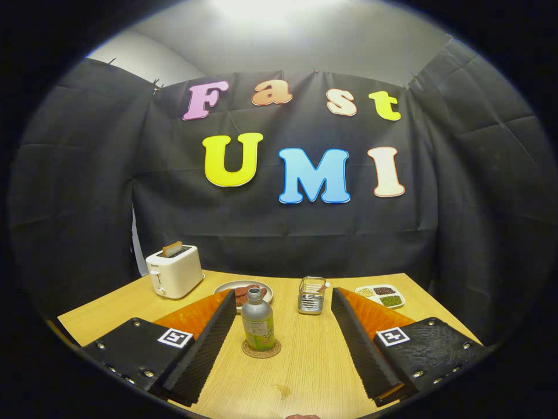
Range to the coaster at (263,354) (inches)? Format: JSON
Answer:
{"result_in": 11.0}
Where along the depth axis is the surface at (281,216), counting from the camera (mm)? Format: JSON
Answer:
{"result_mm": 819}
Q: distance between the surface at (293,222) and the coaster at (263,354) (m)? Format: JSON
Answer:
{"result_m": 0.608}
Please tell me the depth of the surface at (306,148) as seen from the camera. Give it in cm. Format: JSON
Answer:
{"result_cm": 81.5}
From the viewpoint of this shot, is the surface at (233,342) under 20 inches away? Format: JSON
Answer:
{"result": true}
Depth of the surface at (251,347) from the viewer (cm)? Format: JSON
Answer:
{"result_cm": 29.1}
